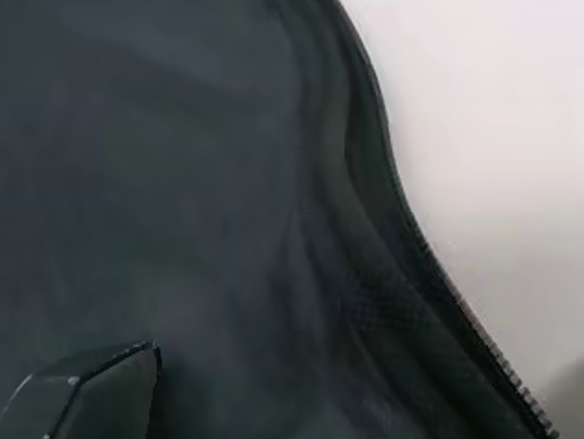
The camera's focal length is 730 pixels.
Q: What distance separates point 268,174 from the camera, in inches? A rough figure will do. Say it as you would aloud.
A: five inches
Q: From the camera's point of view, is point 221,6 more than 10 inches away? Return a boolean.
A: false
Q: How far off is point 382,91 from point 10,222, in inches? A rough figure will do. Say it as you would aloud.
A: three inches
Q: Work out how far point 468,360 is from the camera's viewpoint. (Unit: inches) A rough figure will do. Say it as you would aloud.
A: four inches
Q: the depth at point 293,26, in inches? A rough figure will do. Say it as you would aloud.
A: six inches
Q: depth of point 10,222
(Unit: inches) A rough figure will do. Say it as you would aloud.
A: five inches
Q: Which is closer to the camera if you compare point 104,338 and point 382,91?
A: point 104,338
